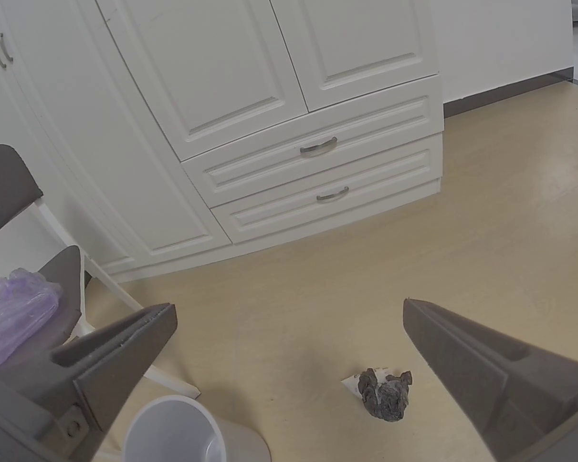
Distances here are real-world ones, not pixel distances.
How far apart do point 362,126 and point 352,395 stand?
67.8 cm

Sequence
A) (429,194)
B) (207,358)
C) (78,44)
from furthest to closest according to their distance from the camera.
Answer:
(429,194), (207,358), (78,44)

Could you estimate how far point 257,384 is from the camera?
614 mm

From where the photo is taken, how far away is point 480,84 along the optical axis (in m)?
1.031

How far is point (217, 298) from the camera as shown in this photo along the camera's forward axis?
86.7cm

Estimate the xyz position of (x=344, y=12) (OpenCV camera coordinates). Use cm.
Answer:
(13.6, -50.4, 43.3)

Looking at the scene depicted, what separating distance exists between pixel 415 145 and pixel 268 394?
811 mm

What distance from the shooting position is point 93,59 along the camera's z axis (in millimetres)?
440

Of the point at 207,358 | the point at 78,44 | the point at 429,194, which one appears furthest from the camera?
the point at 429,194

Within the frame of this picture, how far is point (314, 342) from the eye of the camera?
650 millimetres

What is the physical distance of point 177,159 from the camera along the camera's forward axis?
667 mm

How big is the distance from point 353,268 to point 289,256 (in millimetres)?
238

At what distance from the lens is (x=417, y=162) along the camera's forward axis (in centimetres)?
73.2

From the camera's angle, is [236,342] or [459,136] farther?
[459,136]

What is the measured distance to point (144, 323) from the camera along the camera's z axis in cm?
7.9

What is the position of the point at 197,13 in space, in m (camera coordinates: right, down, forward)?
(-0.216, -0.489, 0.411)

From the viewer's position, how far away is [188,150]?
650 mm

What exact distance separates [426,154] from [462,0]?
958 mm

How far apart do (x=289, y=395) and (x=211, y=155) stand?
0.664 m

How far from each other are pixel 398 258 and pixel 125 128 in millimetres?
898

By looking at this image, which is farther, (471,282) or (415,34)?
(471,282)

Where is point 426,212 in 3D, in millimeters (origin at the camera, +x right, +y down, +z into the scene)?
(485, -52, 807)

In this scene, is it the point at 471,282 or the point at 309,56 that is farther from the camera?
the point at 471,282
